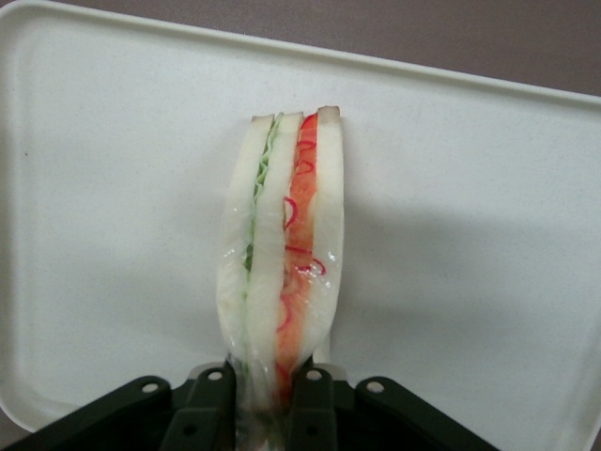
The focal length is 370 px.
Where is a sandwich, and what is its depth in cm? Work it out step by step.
Pixel: (283, 244)
Edge pixels: (218, 271), (340, 283)
Size in the image = √((340 − 218)² + (283 − 271)²) = 123 px
Actual size ≈ 4.4 cm
Distance from the camera = focal length × actual size / size in the image = 370 × 4.4 / 123 = 13.2 cm
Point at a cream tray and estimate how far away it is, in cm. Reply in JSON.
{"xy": [488, 216], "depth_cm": 20.3}
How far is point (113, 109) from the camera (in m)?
0.203
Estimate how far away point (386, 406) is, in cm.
10.0
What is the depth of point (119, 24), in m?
0.192
